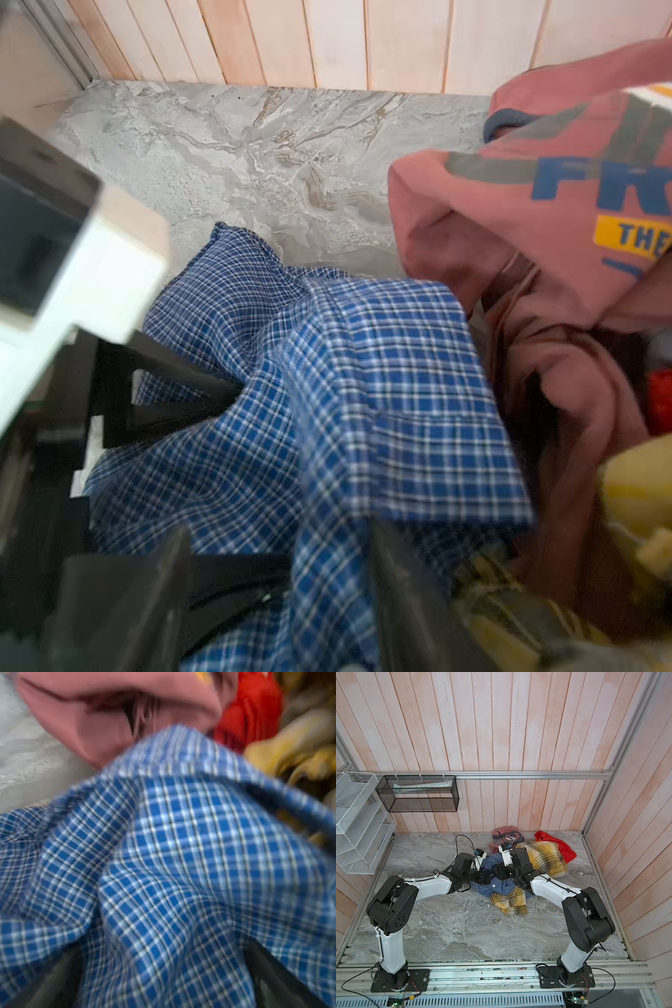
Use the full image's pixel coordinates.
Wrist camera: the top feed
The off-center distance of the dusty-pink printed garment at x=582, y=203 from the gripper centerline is 11 cm right.
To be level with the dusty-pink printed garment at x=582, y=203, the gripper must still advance 7 cm.
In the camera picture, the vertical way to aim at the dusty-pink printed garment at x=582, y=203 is up.
